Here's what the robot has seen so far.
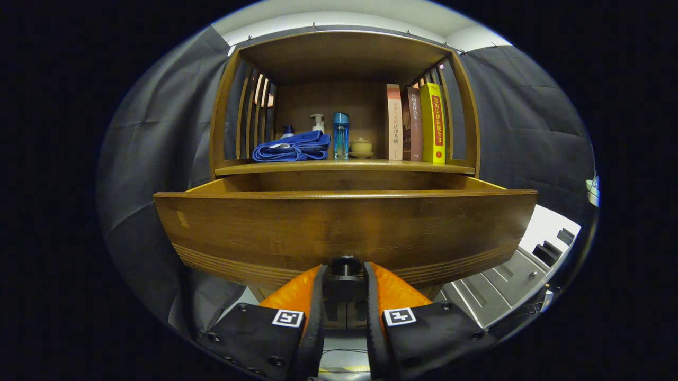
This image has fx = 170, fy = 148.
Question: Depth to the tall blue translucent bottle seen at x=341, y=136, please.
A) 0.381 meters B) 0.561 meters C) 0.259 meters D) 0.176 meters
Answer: B

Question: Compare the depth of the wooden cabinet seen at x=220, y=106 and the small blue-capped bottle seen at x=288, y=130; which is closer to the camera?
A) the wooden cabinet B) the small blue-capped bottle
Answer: A

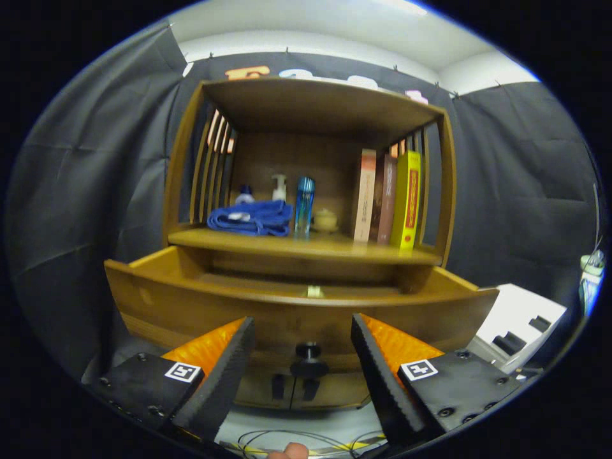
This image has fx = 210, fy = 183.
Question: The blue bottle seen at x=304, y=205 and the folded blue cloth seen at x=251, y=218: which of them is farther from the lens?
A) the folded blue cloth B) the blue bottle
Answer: B

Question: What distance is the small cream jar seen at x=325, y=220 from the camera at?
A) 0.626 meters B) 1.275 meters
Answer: A

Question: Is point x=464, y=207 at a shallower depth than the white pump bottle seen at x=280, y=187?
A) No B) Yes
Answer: A

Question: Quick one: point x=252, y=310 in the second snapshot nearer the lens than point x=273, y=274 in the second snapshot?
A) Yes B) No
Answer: A

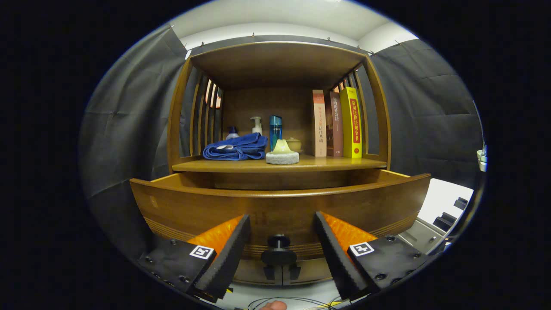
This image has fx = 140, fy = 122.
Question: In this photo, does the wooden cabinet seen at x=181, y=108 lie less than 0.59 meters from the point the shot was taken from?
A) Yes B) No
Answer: A

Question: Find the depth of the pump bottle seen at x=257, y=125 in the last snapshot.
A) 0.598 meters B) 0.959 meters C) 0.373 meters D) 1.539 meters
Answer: A

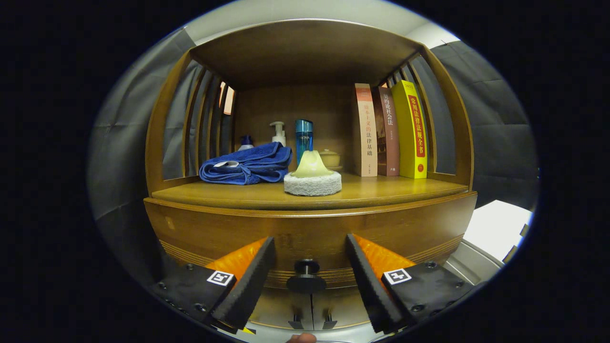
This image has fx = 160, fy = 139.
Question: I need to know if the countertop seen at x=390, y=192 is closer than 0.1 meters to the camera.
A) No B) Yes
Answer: A

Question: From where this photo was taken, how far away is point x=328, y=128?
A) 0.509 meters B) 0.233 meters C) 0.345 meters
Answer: A

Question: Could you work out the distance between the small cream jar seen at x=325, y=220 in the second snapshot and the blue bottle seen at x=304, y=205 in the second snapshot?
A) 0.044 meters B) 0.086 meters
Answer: B

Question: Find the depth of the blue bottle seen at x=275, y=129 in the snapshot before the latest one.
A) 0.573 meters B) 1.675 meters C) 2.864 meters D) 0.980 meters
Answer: A

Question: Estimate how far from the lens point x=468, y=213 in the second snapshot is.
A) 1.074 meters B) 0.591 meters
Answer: A

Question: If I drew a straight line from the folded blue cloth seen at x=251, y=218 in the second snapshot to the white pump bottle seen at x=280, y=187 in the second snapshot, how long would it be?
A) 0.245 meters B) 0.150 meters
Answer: A

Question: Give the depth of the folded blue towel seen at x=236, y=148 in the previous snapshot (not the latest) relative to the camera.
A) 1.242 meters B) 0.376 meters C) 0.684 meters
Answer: B

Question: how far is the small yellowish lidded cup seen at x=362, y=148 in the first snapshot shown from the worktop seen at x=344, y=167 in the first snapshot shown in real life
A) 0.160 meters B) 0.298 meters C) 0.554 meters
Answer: B

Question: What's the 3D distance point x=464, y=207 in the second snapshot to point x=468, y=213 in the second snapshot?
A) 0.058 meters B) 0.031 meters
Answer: A

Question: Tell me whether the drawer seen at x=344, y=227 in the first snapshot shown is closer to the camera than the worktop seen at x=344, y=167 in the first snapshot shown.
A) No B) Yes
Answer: B

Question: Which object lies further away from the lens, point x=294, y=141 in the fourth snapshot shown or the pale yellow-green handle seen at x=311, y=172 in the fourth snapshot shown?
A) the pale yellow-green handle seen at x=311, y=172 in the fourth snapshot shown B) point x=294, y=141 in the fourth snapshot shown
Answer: B

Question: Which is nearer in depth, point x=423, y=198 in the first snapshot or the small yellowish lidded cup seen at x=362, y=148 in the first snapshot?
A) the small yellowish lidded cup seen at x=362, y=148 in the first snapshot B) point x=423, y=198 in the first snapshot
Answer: B

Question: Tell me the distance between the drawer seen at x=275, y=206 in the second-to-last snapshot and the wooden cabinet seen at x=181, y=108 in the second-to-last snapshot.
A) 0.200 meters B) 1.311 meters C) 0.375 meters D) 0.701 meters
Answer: C

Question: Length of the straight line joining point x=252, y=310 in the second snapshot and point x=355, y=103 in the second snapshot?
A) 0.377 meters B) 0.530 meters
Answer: B

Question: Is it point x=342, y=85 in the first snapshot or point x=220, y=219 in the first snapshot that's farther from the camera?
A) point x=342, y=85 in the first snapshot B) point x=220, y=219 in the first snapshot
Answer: A

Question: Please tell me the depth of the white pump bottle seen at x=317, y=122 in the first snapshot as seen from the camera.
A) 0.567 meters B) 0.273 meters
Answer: A

